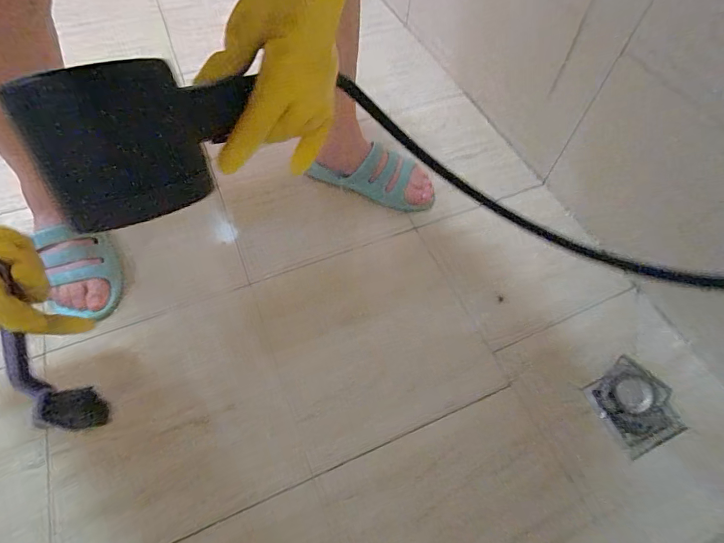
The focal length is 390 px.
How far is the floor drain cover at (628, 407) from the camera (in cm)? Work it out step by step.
Opposite edges: (616, 359), (675, 436)
True size ≈ 13.4 cm
Apparent size = sqrt((675 - 616)^2 + (436 - 359)^2) = 97 px
Depth = focal length * true size / apparent size = 390 * 13.4 / 97 = 53.9 cm
